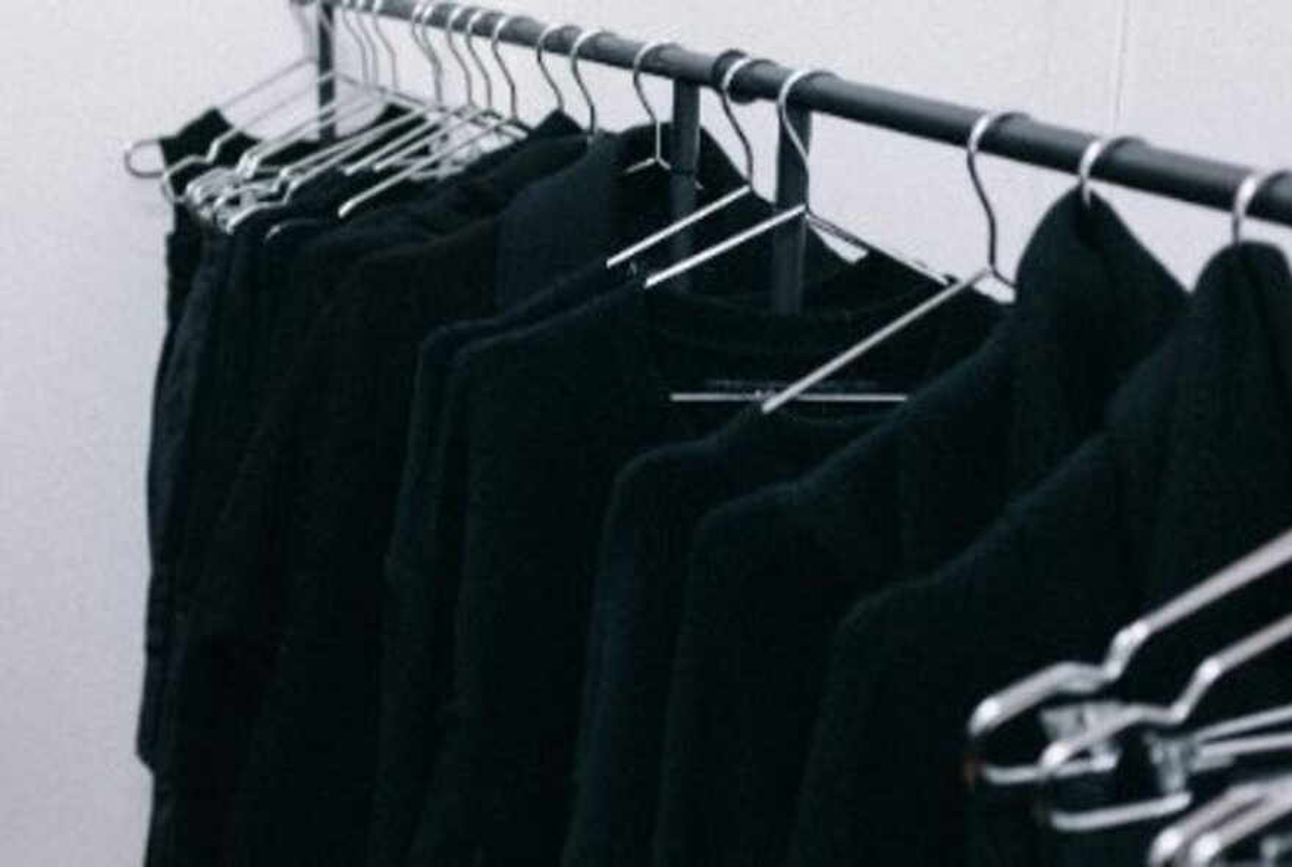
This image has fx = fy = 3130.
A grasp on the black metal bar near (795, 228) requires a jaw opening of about 0.02 m.
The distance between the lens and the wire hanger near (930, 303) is 2.06 m.
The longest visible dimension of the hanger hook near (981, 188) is 0.10 m.
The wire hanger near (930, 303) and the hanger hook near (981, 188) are 0.09 m apart.
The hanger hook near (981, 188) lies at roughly 2.01 m from the camera.
